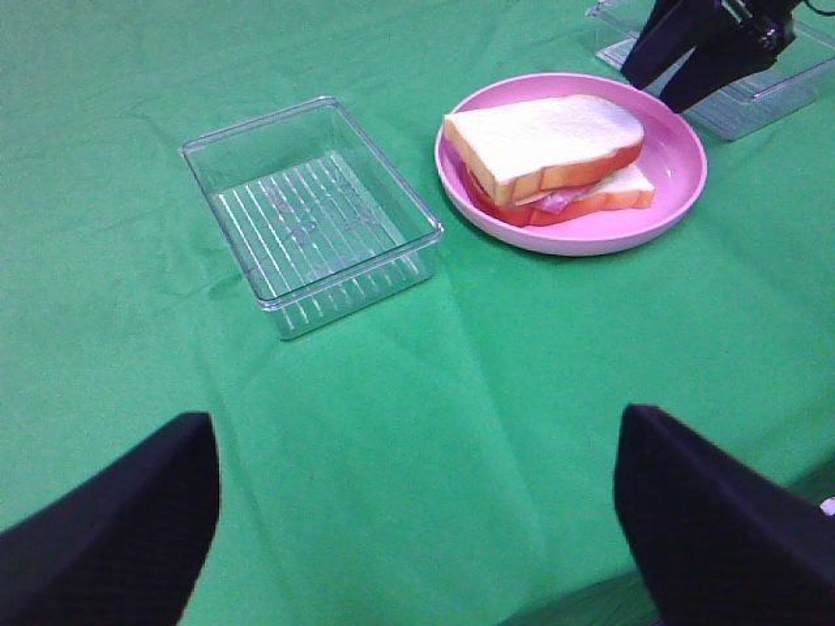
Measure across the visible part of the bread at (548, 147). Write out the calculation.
True size ≈ 13.8 cm
Edges: (464, 161), (643, 132)
Size in the image = sqrt((643 - 464)^2 + (161 - 132)^2) = 181 px
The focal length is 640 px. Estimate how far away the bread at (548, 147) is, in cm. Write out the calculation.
Depth = focal length * true size / size in the image = 640 * 13.8 / 181 = 48.8 cm
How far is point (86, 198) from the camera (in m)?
0.541
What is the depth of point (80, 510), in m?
0.083
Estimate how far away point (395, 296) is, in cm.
46.0
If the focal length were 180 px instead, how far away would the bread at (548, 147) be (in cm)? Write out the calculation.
Depth = focal length * true size / size in the image = 180 * 13.8 / 181 = 13.7 cm
